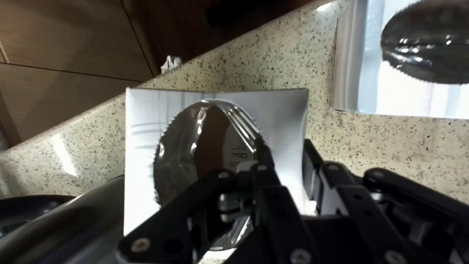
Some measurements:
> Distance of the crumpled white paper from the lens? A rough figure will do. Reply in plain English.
The crumpled white paper sits 464 millimeters from the camera.
